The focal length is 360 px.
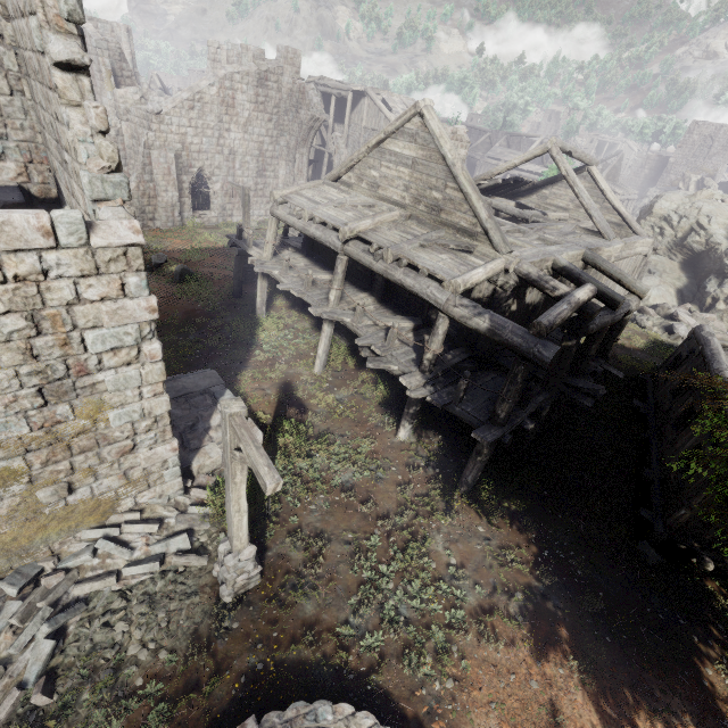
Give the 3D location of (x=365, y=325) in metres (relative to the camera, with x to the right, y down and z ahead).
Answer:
(0.06, -1.26, 12.04)

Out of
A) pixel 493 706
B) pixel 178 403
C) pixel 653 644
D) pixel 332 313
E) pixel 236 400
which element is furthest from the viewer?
pixel 332 313

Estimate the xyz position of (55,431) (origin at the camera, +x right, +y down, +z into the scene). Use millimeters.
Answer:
(-5160, 1131, 6082)

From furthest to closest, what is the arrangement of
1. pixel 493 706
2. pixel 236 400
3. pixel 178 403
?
1. pixel 178 403
2. pixel 493 706
3. pixel 236 400

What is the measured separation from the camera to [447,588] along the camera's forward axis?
315 inches

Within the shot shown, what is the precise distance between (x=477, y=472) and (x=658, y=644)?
481 cm

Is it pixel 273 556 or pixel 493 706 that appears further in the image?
pixel 273 556

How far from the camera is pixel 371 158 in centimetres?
1308

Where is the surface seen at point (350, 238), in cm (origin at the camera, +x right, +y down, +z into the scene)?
(-41, -394, 1141)

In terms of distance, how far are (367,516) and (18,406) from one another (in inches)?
287

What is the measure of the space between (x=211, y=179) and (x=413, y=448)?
25.2 metres

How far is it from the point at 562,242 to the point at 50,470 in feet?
51.6

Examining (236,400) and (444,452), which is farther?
(444,452)

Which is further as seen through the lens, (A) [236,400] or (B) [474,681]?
(B) [474,681]

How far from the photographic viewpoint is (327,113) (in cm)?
4059

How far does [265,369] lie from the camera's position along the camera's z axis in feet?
45.0

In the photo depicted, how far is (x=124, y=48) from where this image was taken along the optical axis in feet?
108

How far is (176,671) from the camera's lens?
6324 millimetres

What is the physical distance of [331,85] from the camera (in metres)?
35.0

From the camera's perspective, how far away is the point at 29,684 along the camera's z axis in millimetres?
5910

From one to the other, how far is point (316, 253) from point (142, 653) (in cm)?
1404

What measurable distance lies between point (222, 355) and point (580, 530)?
13166mm

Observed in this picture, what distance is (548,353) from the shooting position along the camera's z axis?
25.7 ft
